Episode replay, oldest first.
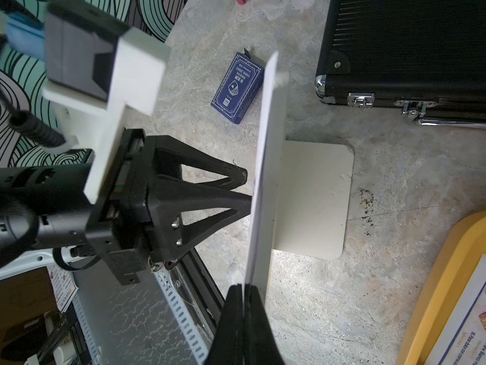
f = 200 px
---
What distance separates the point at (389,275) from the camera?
25.7 cm

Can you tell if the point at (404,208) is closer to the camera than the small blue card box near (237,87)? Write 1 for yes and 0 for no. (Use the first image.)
1

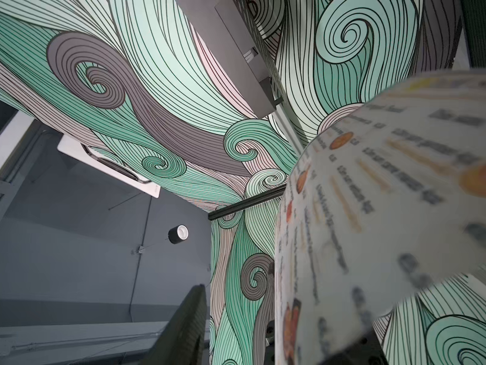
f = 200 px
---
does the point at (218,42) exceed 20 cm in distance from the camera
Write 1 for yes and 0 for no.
1

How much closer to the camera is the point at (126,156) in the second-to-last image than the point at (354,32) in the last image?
27.5 cm

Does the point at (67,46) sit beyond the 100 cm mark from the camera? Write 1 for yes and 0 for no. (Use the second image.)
0

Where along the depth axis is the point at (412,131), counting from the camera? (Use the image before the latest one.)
24.6 cm

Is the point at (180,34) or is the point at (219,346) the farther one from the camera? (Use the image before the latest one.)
The point at (180,34)

